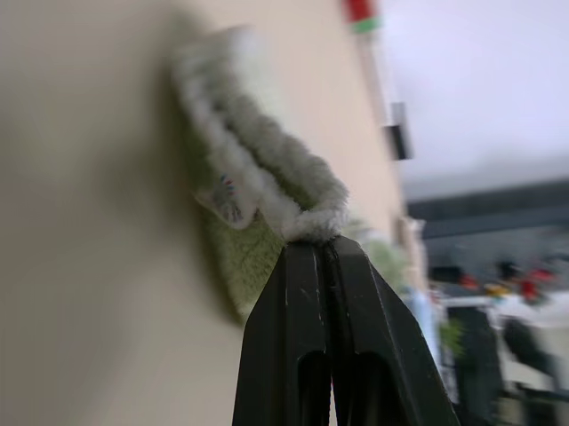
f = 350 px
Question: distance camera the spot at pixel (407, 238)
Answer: Roughly 69.0 cm.

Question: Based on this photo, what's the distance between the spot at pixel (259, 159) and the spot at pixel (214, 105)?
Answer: About 2.5 cm, straight-line.

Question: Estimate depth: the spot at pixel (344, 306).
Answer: I'd say 6.4 cm.

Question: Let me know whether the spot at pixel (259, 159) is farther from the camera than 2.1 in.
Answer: yes

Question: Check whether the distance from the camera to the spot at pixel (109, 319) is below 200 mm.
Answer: yes

